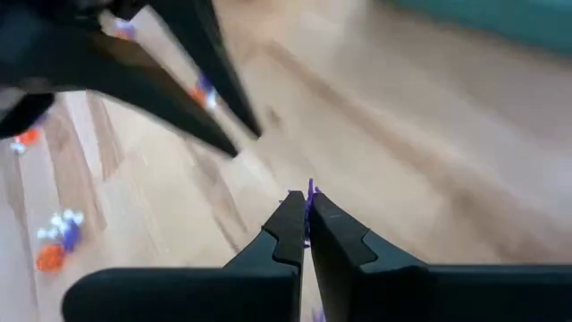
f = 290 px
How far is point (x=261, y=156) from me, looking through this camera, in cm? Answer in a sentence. The estimated depth of point (x=261, y=156) from the camera is 21.7 cm.
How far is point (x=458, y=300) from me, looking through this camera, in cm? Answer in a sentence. The estimated depth of point (x=458, y=300) from the camera is 3.6 cm.
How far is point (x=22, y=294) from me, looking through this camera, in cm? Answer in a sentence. The estimated depth of point (x=22, y=294) from the camera is 25.9 cm.
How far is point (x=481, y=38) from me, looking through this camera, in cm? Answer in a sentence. The estimated depth of point (x=481, y=38) from the camera is 18.7 cm.
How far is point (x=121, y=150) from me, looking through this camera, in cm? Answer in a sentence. The estimated depth of point (x=121, y=150) from the camera is 28.5 cm.
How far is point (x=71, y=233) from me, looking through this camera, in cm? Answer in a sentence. The estimated depth of point (x=71, y=233) from the camera is 26.5 cm.
